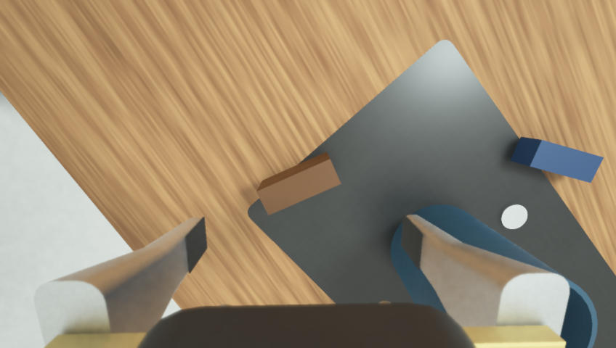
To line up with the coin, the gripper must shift right.
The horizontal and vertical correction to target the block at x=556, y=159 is 0.20m right and 0.01m up.
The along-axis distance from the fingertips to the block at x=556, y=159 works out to 0.10m.
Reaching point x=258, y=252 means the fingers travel 0.04m left, 0.08m down and 0.13m forward.
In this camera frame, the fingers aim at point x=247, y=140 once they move up.
